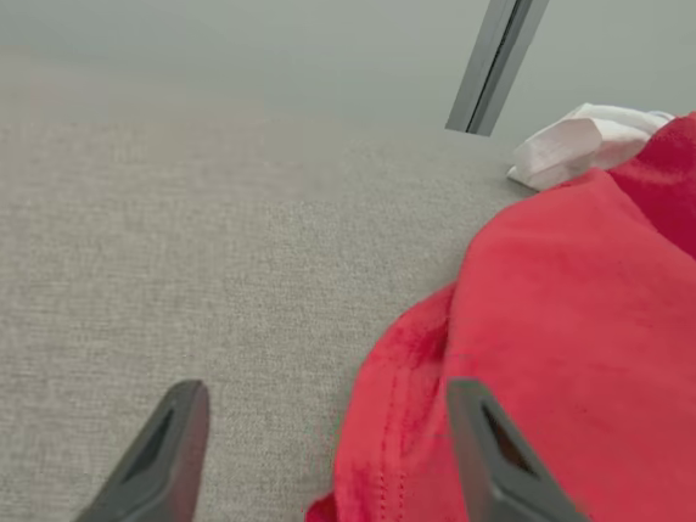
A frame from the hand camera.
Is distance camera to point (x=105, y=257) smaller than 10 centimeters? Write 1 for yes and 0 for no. 0
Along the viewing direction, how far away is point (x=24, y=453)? 15.8 centimeters.
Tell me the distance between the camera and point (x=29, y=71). 35.7 centimeters.
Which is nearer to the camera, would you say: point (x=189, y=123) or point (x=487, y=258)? Point (x=487, y=258).
